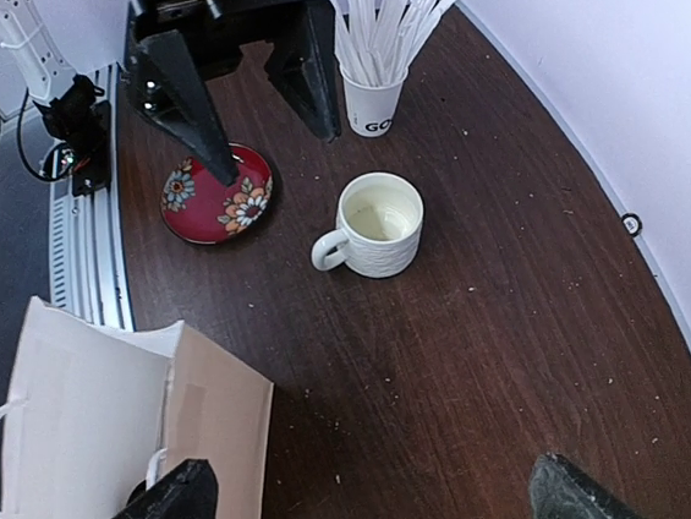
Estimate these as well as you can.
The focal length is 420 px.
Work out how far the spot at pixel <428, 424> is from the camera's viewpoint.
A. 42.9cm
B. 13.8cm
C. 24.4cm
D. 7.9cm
A
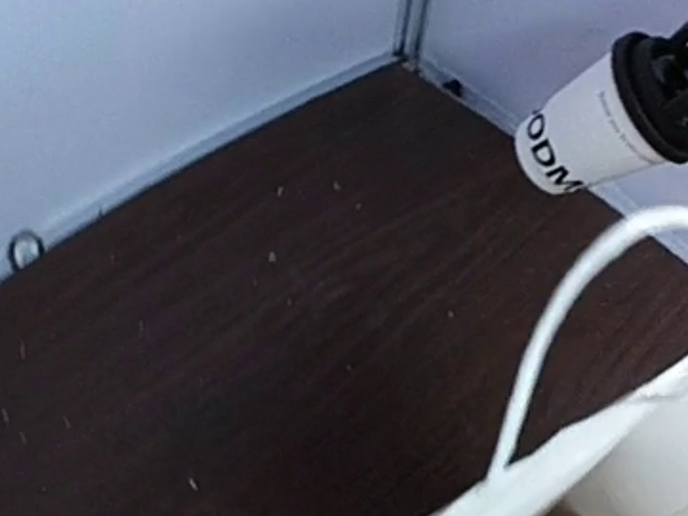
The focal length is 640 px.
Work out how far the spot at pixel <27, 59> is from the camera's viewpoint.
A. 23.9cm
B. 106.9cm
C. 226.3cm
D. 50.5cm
D
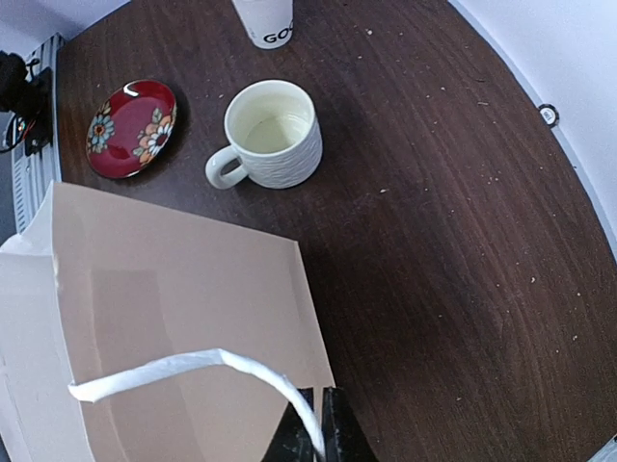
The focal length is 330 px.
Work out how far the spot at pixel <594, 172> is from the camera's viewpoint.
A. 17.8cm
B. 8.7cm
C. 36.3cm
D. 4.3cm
C
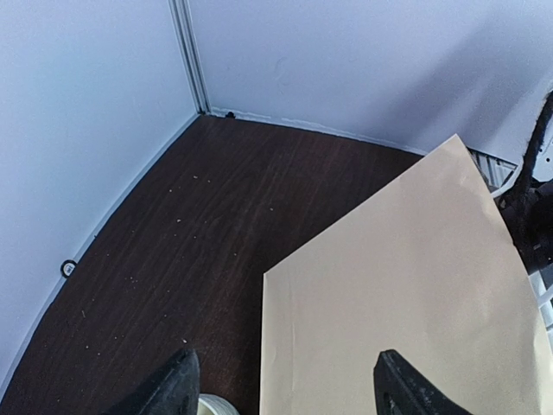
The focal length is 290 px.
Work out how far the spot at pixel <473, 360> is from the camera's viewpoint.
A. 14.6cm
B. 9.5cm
A
